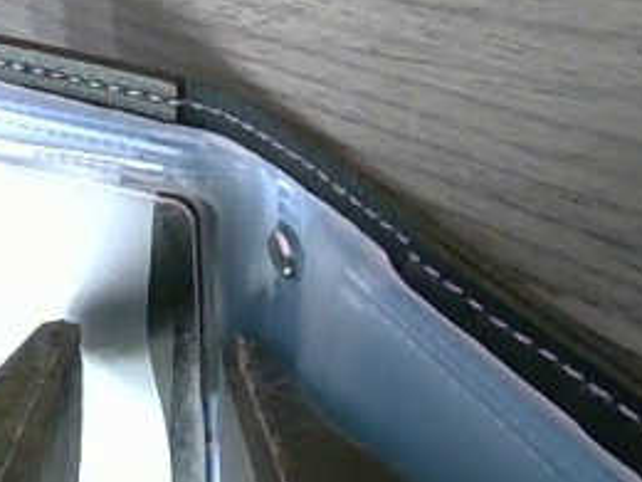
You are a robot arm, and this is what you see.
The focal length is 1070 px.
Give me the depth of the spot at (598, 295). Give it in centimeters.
10.0 centimeters.
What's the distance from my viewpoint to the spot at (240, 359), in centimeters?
12.6 centimeters.
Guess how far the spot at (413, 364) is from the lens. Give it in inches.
4.7 inches.
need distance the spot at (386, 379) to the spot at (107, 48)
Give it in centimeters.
7.7 centimeters.
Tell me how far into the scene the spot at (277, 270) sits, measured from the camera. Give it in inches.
5.3 inches.
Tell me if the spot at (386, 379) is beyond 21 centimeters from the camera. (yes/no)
No.
